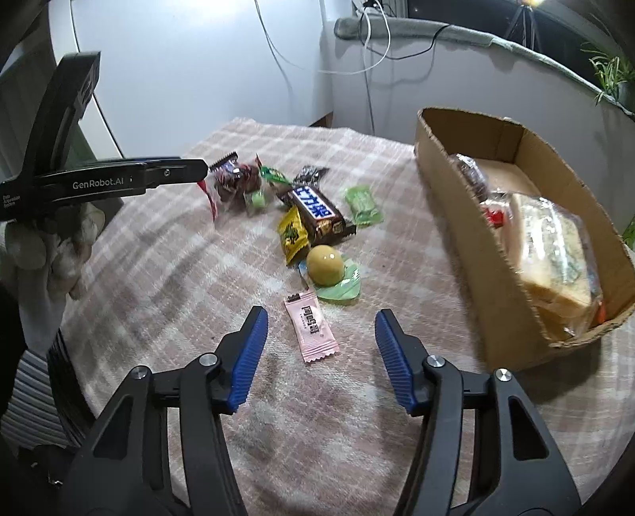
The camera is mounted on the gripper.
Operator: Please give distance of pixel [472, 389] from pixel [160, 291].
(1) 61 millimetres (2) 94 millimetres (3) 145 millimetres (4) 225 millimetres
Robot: (4)
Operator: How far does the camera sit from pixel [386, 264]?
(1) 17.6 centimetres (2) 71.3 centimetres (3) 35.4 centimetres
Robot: (1)
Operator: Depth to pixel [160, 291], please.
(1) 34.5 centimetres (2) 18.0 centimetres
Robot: (2)
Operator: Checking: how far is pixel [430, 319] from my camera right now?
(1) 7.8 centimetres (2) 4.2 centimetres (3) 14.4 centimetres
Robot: (3)
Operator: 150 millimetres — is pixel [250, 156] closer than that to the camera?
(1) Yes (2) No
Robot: (2)
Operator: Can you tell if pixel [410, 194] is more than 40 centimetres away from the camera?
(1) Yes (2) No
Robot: (2)
